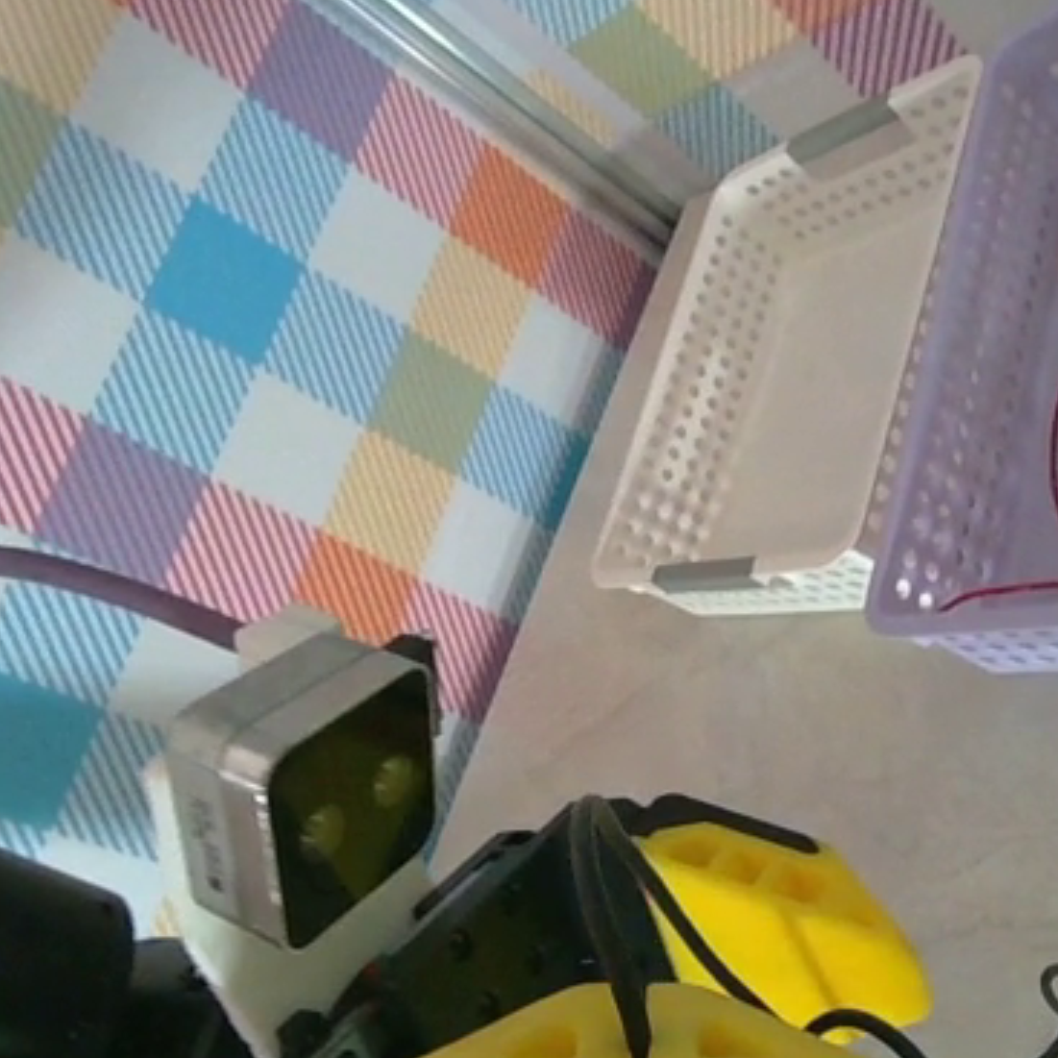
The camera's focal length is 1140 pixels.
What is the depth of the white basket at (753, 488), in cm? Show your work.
Real size ≈ 29.6 cm
Opposite edges: (722, 611), (830, 121)
Apparent size = √((830 - 722)² + (611 - 121)²) = 502 px
Depth = focal length · real size / apparent size = 1140 · 29.6 / 502 = 67.2 cm
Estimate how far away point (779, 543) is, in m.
0.674
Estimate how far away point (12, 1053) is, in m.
0.217
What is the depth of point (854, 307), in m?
0.709
